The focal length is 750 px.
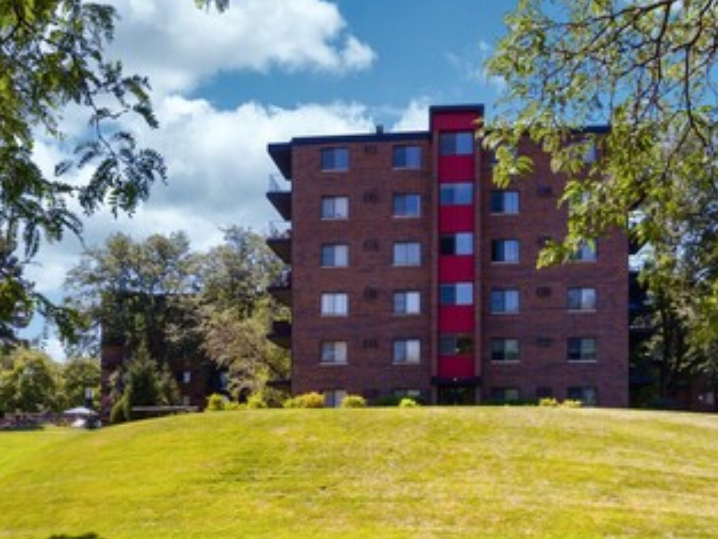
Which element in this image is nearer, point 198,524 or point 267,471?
point 198,524

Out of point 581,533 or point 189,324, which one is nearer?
point 581,533

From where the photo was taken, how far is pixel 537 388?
44.6 metres

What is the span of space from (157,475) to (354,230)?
2747 centimetres

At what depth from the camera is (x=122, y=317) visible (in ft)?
234

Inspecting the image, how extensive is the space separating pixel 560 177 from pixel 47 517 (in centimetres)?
3455

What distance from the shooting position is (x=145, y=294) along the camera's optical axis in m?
73.7

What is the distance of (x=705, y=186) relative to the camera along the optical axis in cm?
949

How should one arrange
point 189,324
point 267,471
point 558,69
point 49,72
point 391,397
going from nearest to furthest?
point 49,72 < point 558,69 < point 267,471 < point 391,397 < point 189,324

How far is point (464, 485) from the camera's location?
18901 millimetres

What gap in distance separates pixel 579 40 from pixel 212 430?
63.3 ft

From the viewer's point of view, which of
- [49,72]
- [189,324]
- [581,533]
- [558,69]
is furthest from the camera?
[189,324]

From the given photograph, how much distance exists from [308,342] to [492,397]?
38.1 feet

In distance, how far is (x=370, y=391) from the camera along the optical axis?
45.3m

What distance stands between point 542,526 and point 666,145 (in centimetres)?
956

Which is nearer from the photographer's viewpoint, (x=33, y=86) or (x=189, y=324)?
(x=33, y=86)

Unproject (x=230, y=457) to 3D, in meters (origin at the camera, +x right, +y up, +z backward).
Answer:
(-3.78, -5.59, -21.92)

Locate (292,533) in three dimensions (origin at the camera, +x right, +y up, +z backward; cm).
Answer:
(-146, -586, -1628)

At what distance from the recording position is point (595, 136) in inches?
382

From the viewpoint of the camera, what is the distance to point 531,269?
45.1m

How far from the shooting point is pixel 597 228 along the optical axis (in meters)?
9.52

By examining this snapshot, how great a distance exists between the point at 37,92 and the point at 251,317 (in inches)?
2407

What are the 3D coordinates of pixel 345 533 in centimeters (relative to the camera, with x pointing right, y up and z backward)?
(-29, -580, -1611)
